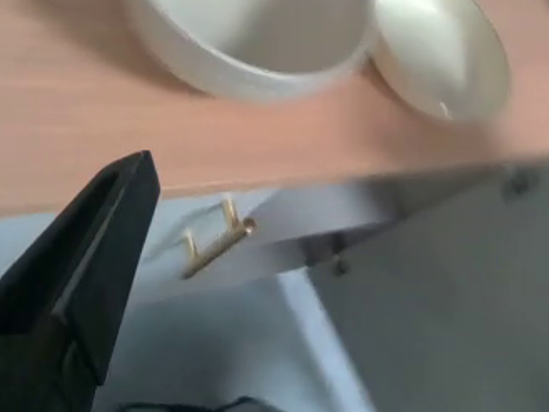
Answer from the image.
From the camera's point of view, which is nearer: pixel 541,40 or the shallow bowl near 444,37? the shallow bowl near 444,37
